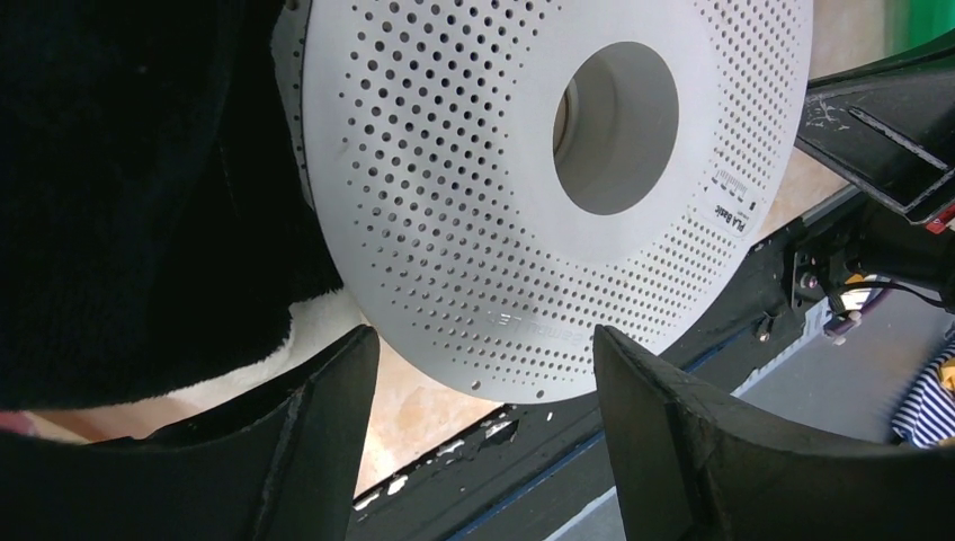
### Distance from the jaw tips to the white perforated plastic spool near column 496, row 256 along the approach axis?
20 millimetres

### Follow the gripper's pointing line: does it get within 32 millimetres of the white perforated plastic spool?
yes

